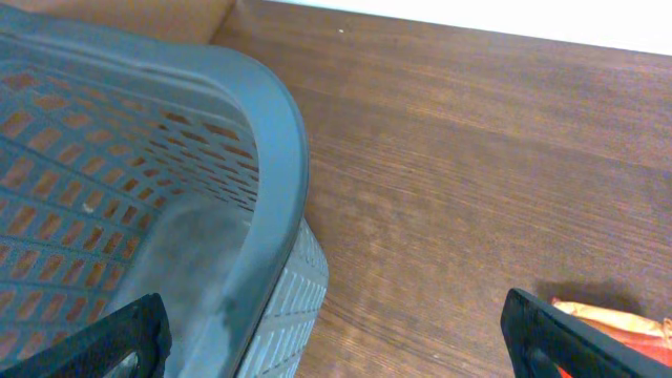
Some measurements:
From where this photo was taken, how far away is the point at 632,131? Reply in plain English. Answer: Around 37.7 cm.
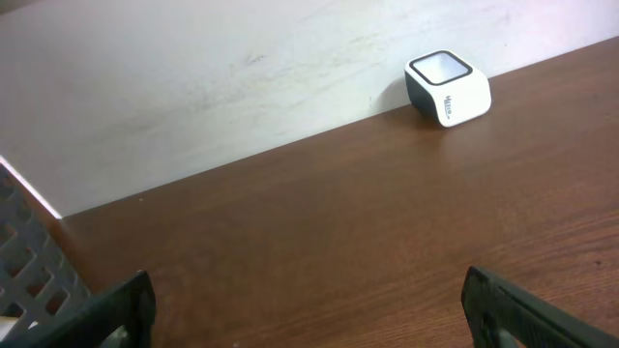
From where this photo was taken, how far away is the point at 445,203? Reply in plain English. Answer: Around 35.8 cm.
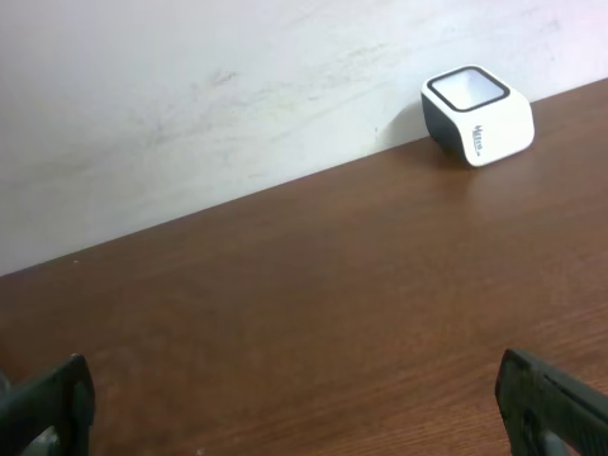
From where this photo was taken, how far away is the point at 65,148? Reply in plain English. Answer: Around 58.7 cm.
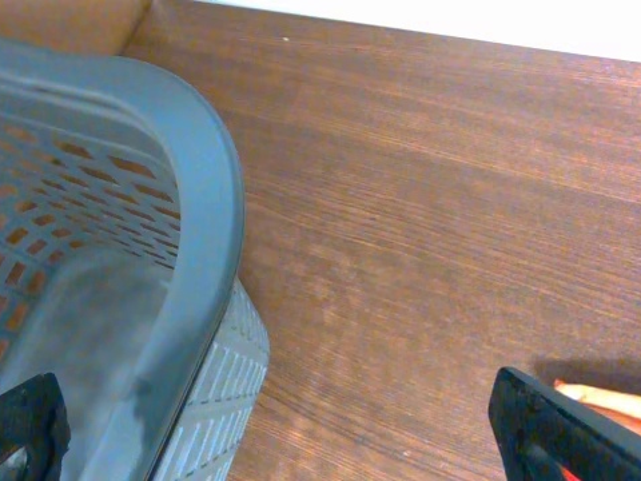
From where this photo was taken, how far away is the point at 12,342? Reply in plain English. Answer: Around 36.2 cm.
